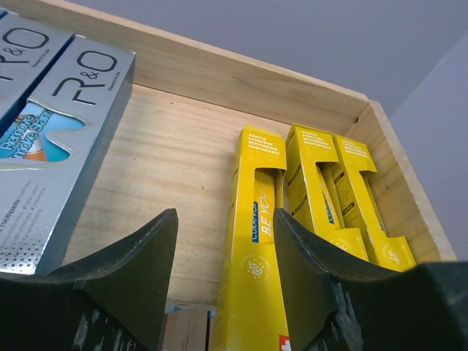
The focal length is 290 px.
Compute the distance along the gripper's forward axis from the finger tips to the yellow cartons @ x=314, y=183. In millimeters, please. 50mm
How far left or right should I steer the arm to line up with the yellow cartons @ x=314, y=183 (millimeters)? 64mm to the right
